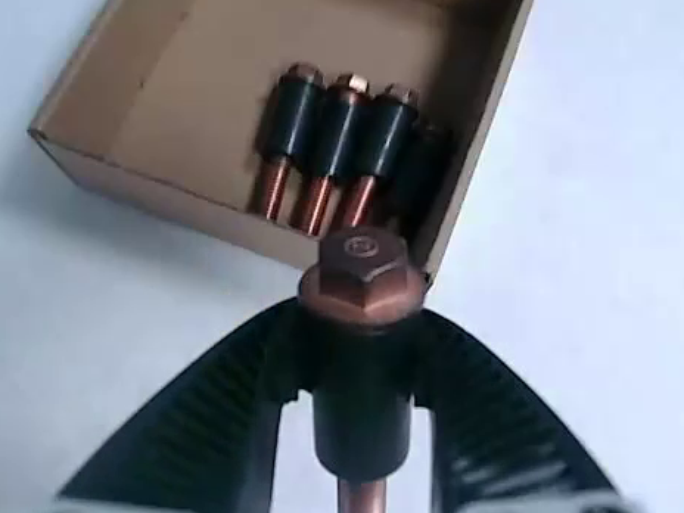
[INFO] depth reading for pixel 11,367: 10 inches
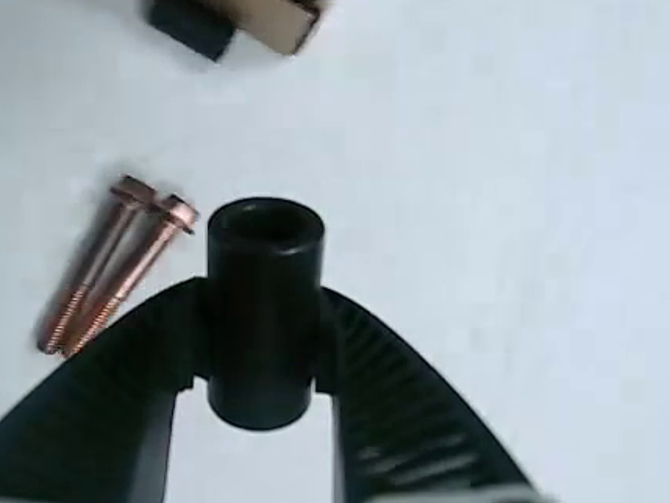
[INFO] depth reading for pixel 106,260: 10 inches
